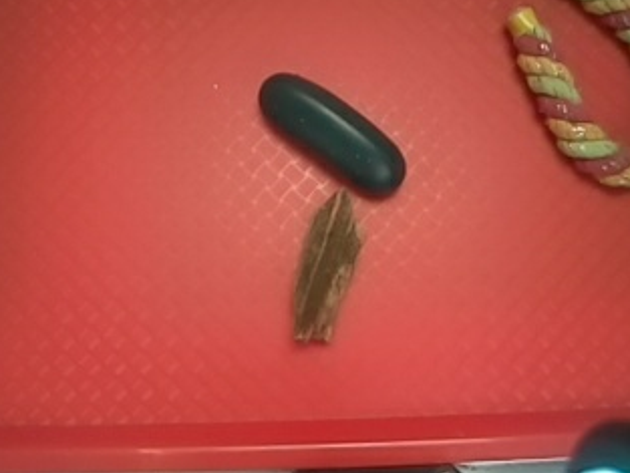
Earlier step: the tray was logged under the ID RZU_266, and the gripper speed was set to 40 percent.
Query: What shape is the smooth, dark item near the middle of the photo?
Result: A long, rounded capsule shape
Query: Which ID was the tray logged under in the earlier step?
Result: The tray was logged under the ID RZU_266.
Query: Along the viewing direction, how far away is the wood chip @ <329, 264>? Report lengths in millimeters. A rough figure will do.
Result: The z-distance from the camera to the wood chip @ <329, 264> is 282 millimeters.
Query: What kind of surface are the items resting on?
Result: They are resting on a red surface with a faint woven texture.
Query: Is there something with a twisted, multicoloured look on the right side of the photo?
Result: Yes, there is.
Query: I'd like the distance from the camera to the point at <9, 153>. Report lengths in millimeters. A rough figure will do.
Result: The camera is separated from the point at <9, 153> by 300 millimeters.
